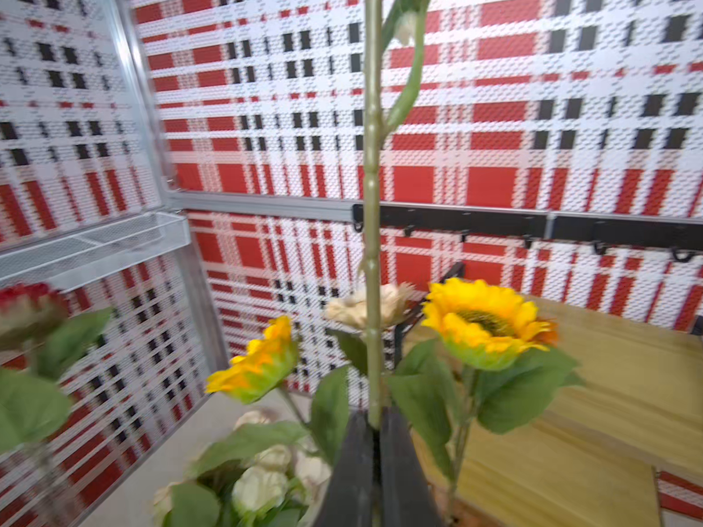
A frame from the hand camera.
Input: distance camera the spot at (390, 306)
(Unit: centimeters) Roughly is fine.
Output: 29
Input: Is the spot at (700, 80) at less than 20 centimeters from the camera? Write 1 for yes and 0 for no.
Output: 0
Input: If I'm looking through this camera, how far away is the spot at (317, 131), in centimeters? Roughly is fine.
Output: 50
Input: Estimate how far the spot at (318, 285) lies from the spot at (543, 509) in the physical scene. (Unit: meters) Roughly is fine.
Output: 0.48
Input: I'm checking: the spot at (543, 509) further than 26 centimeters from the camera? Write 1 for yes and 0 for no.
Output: 1
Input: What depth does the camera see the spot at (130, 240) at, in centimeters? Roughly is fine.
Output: 55
